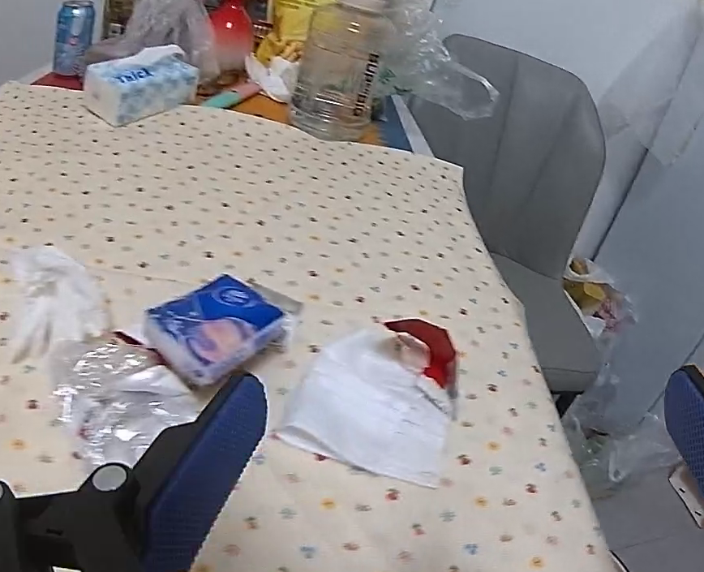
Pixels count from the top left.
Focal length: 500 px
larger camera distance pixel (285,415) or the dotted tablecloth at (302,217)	The dotted tablecloth at (302,217)
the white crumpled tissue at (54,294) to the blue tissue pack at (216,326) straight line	117mm
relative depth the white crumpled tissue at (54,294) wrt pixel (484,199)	-820mm
